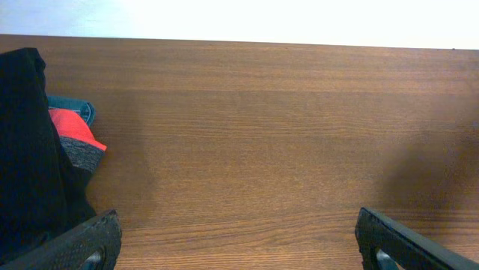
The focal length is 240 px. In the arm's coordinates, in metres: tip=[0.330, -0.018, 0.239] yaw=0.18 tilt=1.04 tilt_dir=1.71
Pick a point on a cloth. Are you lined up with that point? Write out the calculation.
Cloth: pixel (46, 206)
Spot straight below the gripper: below the picture
Gap right in the picture: about -0.175 m
Gap up in the picture: about 0.044 m
Picture right, in the arm's axes = (cos(yaw), sin(yaw)) = (cos(0.18), sin(0.18)) = (0.984, 0.179)
Picture up, in the arm's axes = (-sin(yaw), cos(yaw)) = (-0.179, 0.984)
Move = gap right * picture right + gap up * picture up = -0.175 * (0.984, 0.179) + 0.044 * (-0.179, 0.984) = (-0.180, 0.012) m
Goal = tip + move = (0.330, -0.018) + (-0.180, 0.012) = (0.150, -0.006) m
Distance to move = sqrt((-0.180)^2 + 0.012^2) = 0.180 m
Lined up (within 0.02 m)? 0.180 >= 0.02, so no
